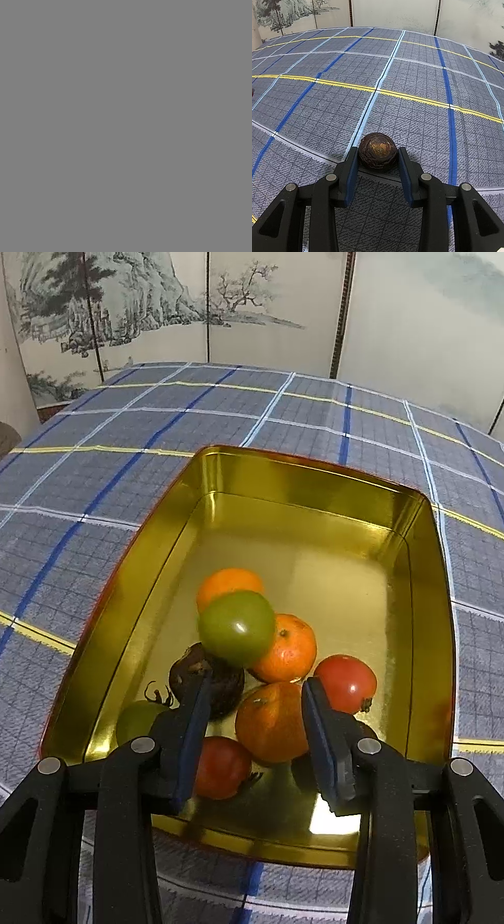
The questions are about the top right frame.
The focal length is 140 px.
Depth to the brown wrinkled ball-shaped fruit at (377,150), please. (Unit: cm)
10.8 cm
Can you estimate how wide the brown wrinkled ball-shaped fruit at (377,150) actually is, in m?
0.032 m
